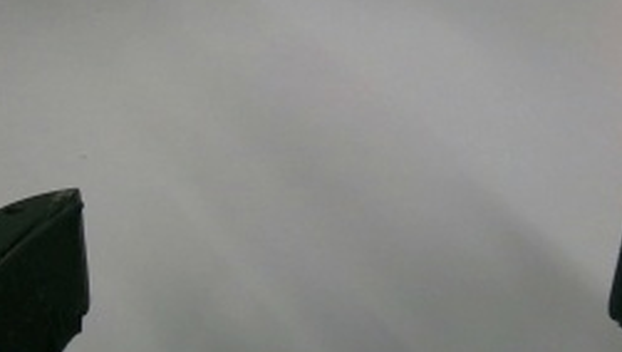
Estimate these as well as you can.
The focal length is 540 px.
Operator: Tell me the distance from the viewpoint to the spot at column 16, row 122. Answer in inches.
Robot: 7.1 inches
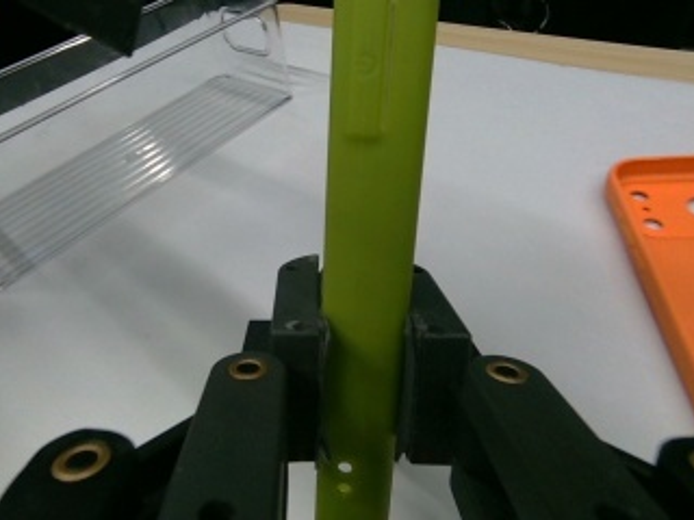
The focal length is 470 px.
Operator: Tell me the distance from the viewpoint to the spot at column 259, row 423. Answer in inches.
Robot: 2.2 inches
